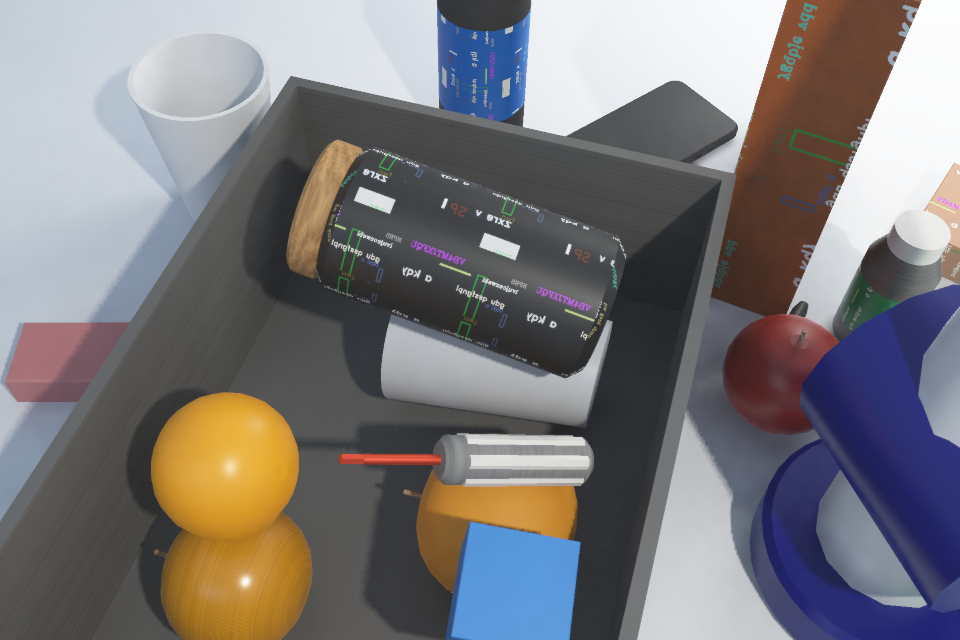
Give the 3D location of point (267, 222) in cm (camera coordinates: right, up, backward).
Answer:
(-12.4, 5.7, -58.2)

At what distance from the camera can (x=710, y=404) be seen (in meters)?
0.590

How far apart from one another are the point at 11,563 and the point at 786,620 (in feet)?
1.189

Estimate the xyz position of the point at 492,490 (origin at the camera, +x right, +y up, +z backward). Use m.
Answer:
(0.006, -0.078, -0.458)

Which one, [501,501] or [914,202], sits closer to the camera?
[501,501]

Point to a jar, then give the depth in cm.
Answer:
(456,257), 45.1 cm

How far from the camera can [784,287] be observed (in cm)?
60.2

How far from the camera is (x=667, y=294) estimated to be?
0.618m

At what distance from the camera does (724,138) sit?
71.8 cm

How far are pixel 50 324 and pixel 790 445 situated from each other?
0.439m

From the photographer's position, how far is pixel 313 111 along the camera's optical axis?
23.08 inches

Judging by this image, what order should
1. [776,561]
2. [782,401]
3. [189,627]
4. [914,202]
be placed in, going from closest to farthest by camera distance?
[189,627] < [776,561] < [782,401] < [914,202]

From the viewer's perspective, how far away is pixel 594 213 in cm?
58.2

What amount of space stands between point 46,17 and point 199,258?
1.362ft

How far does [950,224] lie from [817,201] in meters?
0.154

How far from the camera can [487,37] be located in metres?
0.618

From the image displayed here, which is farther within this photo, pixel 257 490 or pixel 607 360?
pixel 607 360

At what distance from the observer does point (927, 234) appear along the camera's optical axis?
0.547 m

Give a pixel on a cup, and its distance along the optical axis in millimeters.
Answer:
(200,90), 643 millimeters
